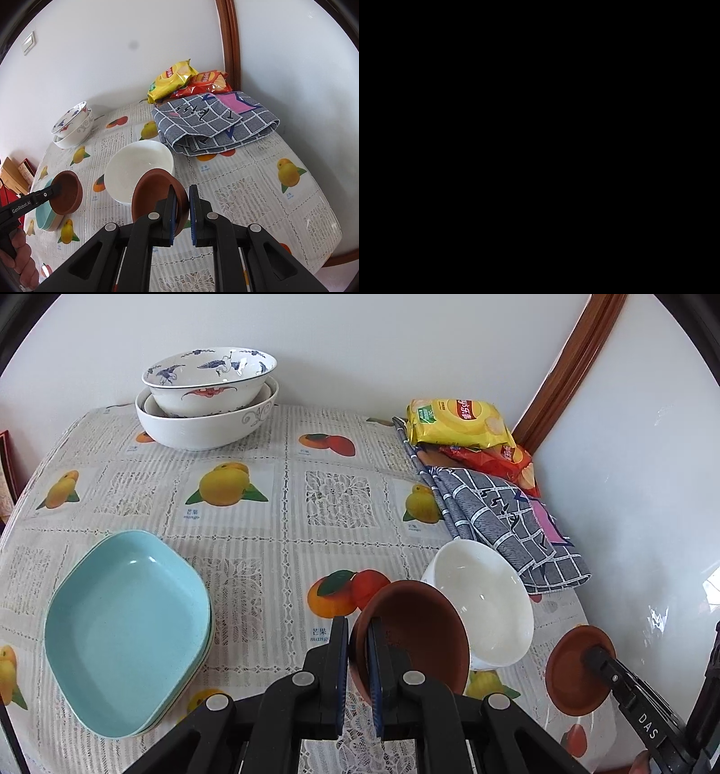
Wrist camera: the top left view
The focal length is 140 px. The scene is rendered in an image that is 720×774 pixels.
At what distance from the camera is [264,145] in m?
0.266

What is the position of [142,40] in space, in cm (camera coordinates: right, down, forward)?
(-13.9, -39.2, 39.6)

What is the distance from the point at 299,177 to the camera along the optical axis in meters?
0.192

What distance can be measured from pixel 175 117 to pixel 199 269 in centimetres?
29.5

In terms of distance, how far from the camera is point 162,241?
6.2 centimetres

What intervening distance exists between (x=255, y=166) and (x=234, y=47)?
49.5cm

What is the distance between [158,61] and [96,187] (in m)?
0.476

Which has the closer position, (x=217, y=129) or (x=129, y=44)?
(x=217, y=129)

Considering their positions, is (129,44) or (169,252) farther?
(129,44)

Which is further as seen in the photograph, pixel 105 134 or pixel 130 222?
pixel 105 134

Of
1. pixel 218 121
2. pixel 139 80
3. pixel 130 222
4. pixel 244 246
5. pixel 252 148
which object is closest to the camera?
pixel 244 246

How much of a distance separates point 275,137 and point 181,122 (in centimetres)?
22.4

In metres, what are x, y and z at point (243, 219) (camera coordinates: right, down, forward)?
(0.097, 0.110, 0.176)

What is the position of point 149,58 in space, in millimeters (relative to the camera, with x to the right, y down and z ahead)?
(-114, -333, 452)

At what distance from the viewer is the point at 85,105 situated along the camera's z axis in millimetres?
392

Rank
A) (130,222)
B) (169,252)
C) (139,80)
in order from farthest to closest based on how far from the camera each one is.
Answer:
(139,80), (130,222), (169,252)

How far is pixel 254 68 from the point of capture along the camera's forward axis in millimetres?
414

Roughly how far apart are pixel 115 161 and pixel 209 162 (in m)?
0.177

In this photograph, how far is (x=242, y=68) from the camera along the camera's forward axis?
1.592 ft

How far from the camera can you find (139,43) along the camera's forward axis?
400mm

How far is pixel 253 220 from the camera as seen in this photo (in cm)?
16.9

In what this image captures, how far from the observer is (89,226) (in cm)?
20.2

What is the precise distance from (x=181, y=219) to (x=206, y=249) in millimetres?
116
